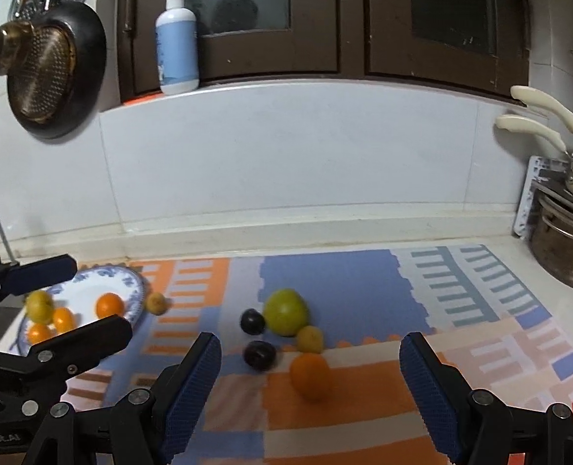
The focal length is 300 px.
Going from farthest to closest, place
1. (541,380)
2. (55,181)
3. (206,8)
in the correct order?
(55,181) > (206,8) > (541,380)

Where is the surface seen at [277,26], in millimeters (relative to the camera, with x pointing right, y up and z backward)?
(-21, 327, -396)

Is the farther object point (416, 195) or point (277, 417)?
point (416, 195)

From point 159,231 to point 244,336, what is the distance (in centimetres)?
24.8

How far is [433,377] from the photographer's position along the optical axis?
0.079 metres

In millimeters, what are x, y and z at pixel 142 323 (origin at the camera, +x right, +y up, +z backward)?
(-179, -108, -327)

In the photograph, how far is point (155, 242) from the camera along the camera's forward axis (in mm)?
458

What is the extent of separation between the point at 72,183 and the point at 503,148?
0.742 m

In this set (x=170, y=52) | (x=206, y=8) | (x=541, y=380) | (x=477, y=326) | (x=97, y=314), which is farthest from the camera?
(x=206, y=8)

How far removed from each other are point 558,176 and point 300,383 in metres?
0.547

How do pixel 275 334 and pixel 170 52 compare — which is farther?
pixel 170 52

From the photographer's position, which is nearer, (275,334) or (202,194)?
(275,334)

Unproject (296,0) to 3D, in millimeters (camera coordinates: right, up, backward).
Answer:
(7, 366, -369)

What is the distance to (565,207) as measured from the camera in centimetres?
31.9

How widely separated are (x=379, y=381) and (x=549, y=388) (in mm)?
190

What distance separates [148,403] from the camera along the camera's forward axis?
0.070m

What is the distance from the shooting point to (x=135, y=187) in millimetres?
430

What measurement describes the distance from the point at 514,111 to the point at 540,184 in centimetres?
13.5

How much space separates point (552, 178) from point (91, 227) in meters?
0.826

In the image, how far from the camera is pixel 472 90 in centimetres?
42.8

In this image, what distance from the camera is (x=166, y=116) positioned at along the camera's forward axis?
0.385 metres

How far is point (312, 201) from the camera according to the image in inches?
17.90

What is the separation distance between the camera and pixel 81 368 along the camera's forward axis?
0.096m
